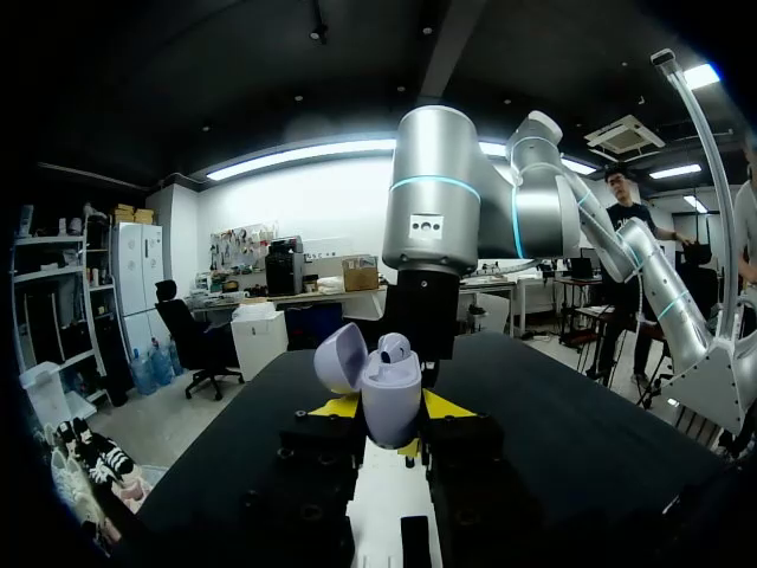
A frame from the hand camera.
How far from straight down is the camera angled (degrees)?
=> 85
